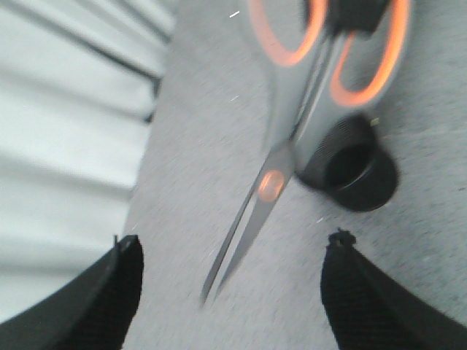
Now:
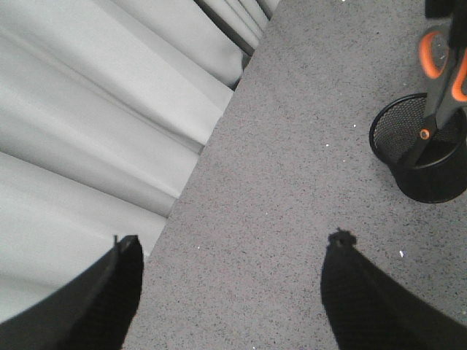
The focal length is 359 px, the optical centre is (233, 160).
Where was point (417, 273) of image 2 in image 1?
hidden
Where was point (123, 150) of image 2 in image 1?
[34, 228]
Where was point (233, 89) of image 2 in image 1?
[150, 121]
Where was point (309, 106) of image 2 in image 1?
[229, 129]
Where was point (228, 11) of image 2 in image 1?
[121, 45]
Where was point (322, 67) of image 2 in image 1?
[232, 85]
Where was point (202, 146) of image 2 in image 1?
[129, 192]
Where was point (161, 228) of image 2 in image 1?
hidden
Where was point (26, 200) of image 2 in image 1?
out of view
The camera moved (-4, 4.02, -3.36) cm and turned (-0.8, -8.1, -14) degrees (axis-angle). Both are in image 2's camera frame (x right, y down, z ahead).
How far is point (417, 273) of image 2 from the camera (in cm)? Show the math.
Match in image 1: hidden, so can't triangulate
Depth ≈ 38.7 cm
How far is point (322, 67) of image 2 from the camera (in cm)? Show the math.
Match in image 1: (232, 85)
Lens distortion: small
With the camera's turn undone = (232, 85) rotated by (0.8, 8.1, 14) degrees = (302, 87)
Disparity in x = 302 − 322 = -20 px
Pixels from centre = 302 − 233 = 69 px
Depth = (focal length × move right − pixels from centre × move ahead) ÷ disparity = (359 × (-4) − 69 × (-3.36)) ÷ (-20) = (-1436 − (-231.84)) ÷ (-20) = -1204.16 ÷ (-20) = 60.2 cm
